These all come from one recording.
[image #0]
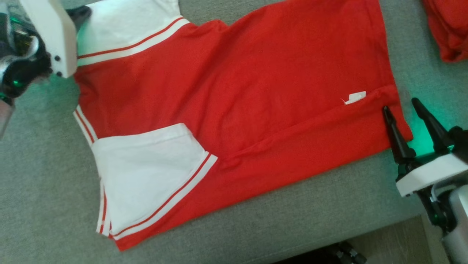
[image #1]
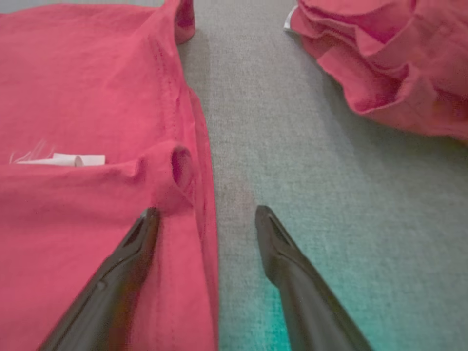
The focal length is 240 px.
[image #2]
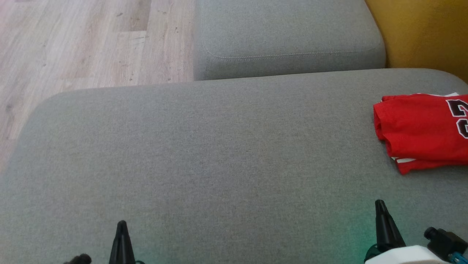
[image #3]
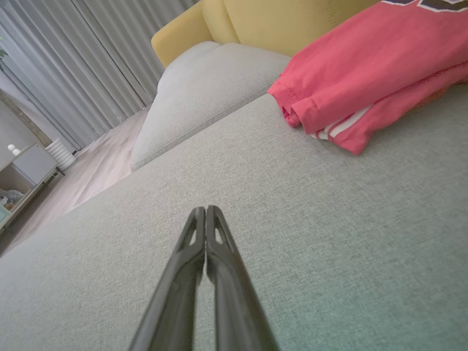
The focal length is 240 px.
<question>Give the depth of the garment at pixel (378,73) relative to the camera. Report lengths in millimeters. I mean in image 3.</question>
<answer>207 millimetres</answer>
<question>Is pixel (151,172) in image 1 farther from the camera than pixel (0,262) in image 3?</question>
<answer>no</answer>
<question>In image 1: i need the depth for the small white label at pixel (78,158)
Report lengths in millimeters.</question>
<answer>104 millimetres</answer>
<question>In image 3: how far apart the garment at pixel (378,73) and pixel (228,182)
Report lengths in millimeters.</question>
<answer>155 millimetres</answer>
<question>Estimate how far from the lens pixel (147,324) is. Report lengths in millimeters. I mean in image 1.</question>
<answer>75 millimetres</answer>
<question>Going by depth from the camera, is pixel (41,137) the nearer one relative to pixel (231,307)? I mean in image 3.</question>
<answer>no</answer>
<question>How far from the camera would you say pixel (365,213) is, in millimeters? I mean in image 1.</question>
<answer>116 millimetres</answer>
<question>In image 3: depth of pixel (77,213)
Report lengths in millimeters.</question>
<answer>406 millimetres</answer>
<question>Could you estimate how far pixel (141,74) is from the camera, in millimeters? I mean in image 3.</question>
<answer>3333 millimetres</answer>
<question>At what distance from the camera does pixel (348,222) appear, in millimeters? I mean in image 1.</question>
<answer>112 millimetres</answer>
